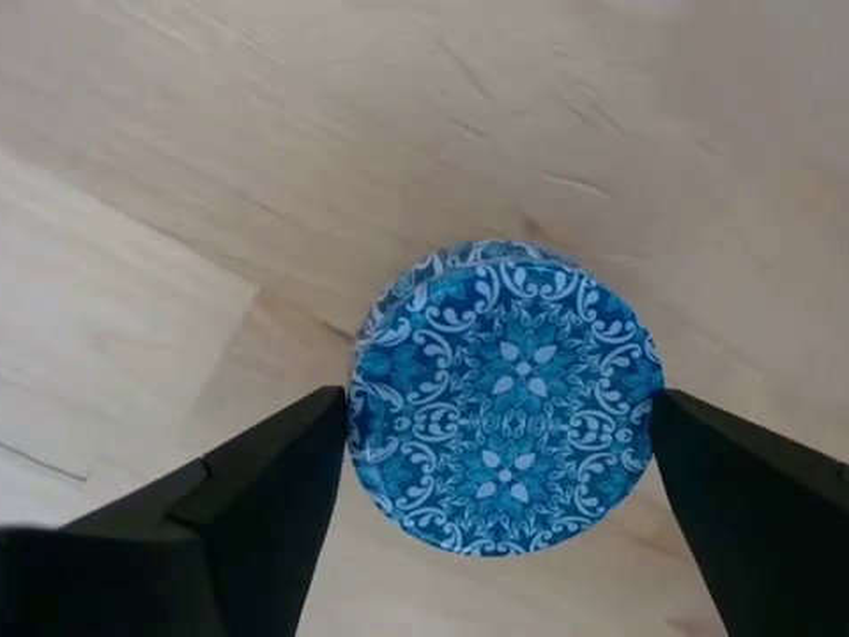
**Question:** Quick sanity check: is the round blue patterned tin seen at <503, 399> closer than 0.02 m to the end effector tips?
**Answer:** yes

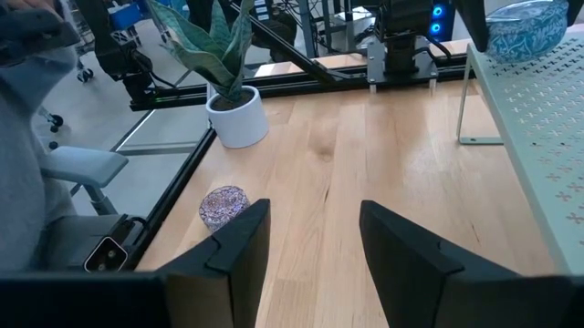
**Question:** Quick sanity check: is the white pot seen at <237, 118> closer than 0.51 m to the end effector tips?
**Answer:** yes

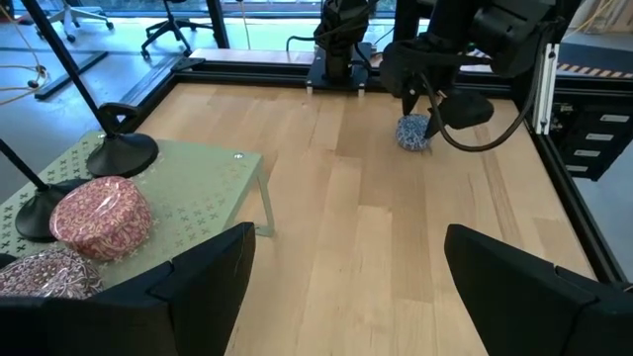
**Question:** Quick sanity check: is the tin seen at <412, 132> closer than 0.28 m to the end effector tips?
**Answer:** no

